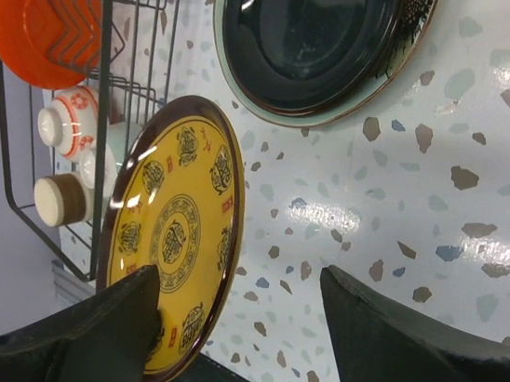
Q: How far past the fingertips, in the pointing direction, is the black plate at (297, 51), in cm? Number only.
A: 21.4
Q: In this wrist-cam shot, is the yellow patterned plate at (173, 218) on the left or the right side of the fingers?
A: left
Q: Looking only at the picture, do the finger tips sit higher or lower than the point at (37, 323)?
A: higher
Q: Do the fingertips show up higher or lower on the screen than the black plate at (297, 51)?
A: lower
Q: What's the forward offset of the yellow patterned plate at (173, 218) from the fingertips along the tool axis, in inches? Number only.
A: 2.1
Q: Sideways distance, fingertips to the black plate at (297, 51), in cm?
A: 4.6 right
